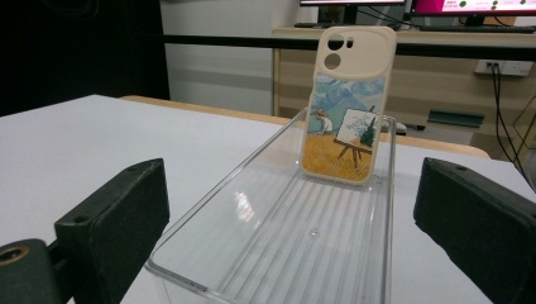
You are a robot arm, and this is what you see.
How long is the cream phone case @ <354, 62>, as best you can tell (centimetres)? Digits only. 16.3
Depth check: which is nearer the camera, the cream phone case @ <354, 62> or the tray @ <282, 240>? tray
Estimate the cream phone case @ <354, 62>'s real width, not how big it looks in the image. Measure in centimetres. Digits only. 7.7
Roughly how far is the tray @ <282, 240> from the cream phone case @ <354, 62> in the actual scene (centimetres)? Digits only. 19.7
